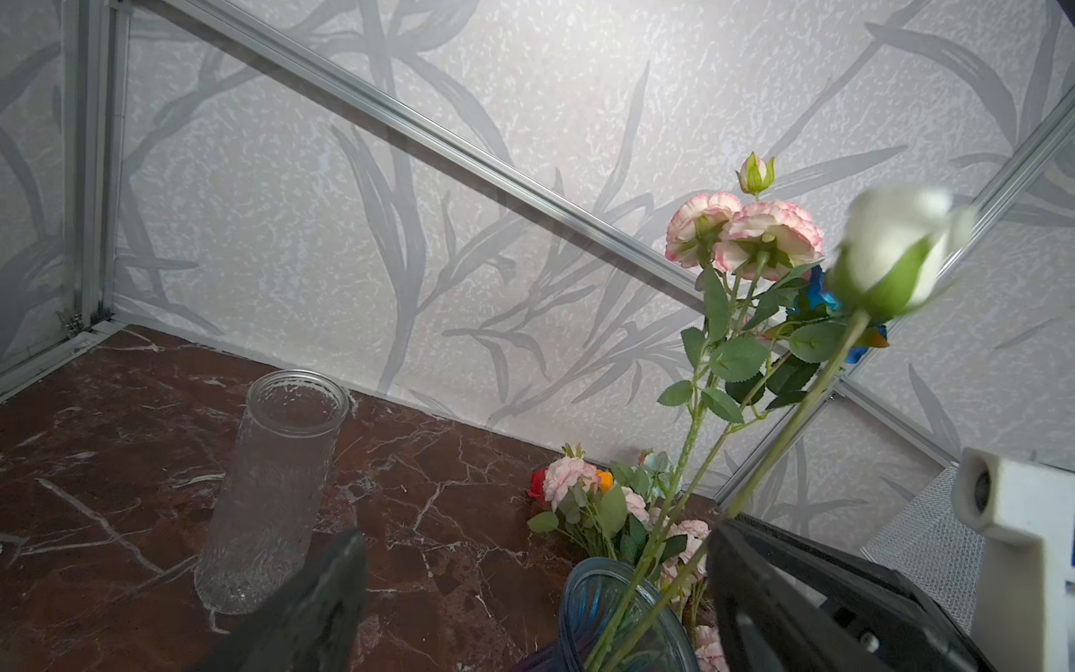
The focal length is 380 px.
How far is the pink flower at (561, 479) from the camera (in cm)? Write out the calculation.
Physical size ≈ 7.3 cm
Edge pixels: (543, 494), (584, 462)
Apparent size = √((584 - 543)² + (494 - 462)²) = 52 px
Depth = focal length · physical size / apparent size = 380 · 7.3 / 52 = 53.3 cm
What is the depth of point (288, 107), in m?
0.47
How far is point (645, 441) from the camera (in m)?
0.81
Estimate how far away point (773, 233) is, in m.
0.29
